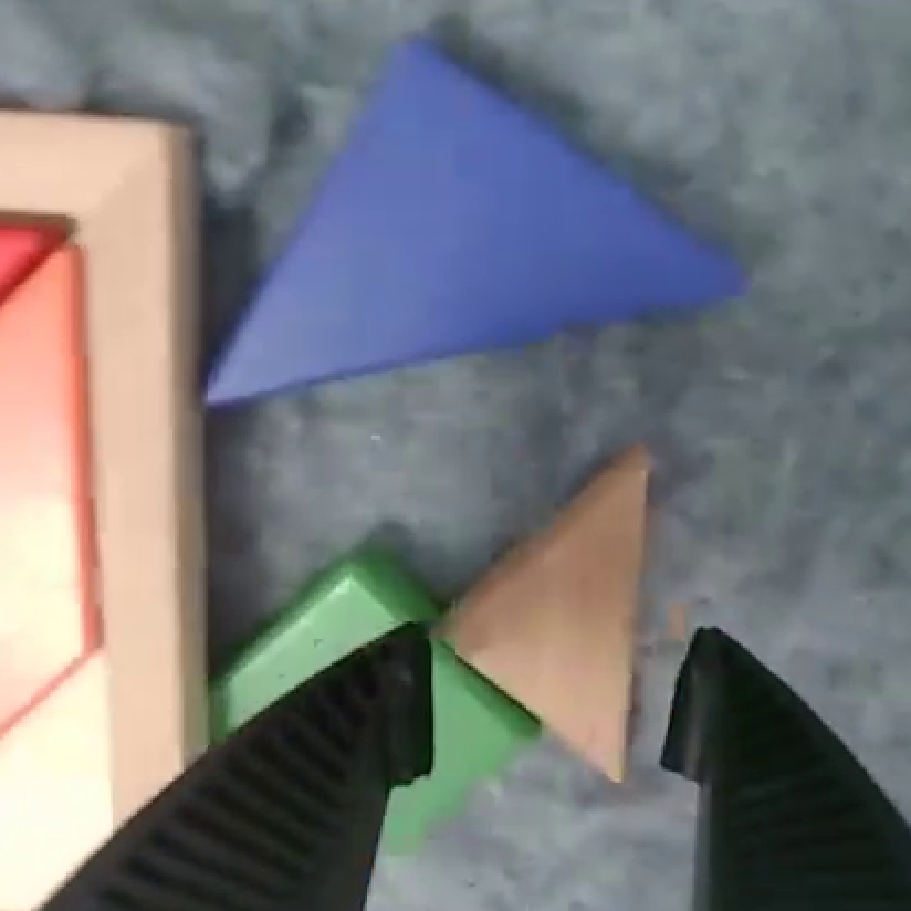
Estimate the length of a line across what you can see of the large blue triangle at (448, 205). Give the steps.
Real size ≈ 3.4 cm
Opposite edges: (416, 40), (477, 350)
Size in pixels = √((477 − 416)² + (350 − 40)²) = 316 px
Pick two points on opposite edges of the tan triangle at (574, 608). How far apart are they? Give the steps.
Real size ≈ 2.3 cm
Opposite edges: (463, 599), (635, 614)
Size in pixels = √((635 − 463)² + (614 − 599)²) = 173 px
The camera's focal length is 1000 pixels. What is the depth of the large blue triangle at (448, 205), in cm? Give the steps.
Depth = focal length × real size / size in pixels = 1000 × 3.4 / 316 = 10.8 cm
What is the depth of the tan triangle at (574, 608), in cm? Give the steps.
Depth = focal length × real size / size in pixels = 1000 × 2.3 / 173 = 13.3 cm
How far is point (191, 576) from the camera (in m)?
0.133
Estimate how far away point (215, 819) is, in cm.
9.3
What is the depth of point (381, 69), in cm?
11.4
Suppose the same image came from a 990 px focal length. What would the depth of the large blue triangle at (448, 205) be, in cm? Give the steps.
Depth = focal length × real size / size in pixels = 990 × 3.4 / 316 = 10.7 cm
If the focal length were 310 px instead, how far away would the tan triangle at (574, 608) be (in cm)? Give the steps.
Depth = focal length × real size / size in pixels = 310 × 2.3 / 173 = 4.1 cm
